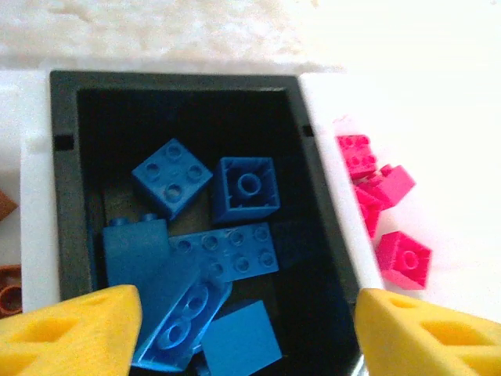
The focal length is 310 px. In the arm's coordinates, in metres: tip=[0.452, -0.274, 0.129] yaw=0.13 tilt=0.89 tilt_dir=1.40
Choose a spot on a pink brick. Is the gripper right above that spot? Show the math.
Pink brick: at (402, 258)
Where the gripper would land: (202, 306)
Error right in the picture ≈ 0.147 m
Error up in the picture ≈ 0.033 m
Picture right, in the arm's axes = (cos(yaw), sin(yaw)) = (cos(0.13), sin(0.13)) = (0.992, 0.130)
Picture up, in the arm's axes = (-sin(yaw), cos(yaw)) = (-0.130, 0.992)
Move = error right × picture right + error up × picture up = 0.147 × (0.992, 0.130) + 0.033 × (-0.130, 0.992) = (0.142, 0.052) m
New position = tip + move = (0.452, -0.274) + (0.142, 0.052) = (0.594, -0.222) m
Length of the move = √(0.142² + 0.052²) = 0.151 m
Lined up (within 0.02 m)? 0.151 ≥ 0.02, so no
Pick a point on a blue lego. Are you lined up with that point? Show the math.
Blue lego: at (171, 176)
Where the gripper would land: (202, 306)
Error right in the picture ≈ -0.021 m
Error up in the picture ≈ 0.066 m
Picture right, in the arm's axes = (cos(yaw), sin(yaw)) = (cos(0.13), sin(0.13)) = (0.992, 0.130)
Picture up, in the arm's axes = (-sin(yaw), cos(yaw)) = (-0.130, 0.992)
Move = error right × picture right + error up × picture up = -0.021 × (0.992, 0.130) + 0.066 × (-0.130, 0.992) = (-0.029, 0.063) m
New position = tip + move = (0.452, -0.274) + (-0.029, 0.063) = (0.423, -0.211) m
Length of the move = √((-0.029)² + 0.063²) = 0.069 m
Lined up (within 0.02 m)? 0.069 ≥ 0.02, so no
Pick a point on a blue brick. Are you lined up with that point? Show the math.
Blue brick: at (239, 341)
Where the gripper would land: (202, 306)
Error right in the picture ≈ 0.022 m
Error up in the picture ≈ -0.017 m
Picture right, in the arm's axes = (cos(yaw), sin(yaw)) = (cos(0.13), sin(0.13)) = (0.992, 0.130)
Picture up, in the arm's axes = (-sin(yaw), cos(yaw)) = (-0.130, 0.992)
Move = error right × picture right + error up × picture up = 0.022 × (0.992, 0.130) + (-0.017) × (-0.130, 0.992) = (0.024, -0.014) m
New position = tip + move = (0.452, -0.274) + (0.024, -0.014) = (0.476, -0.288) m
Length of the move = √(0.024² + (-0.014)²) = 0.028 m
Lined up (within 0.02 m)? 0.028 ≥ 0.02, so no
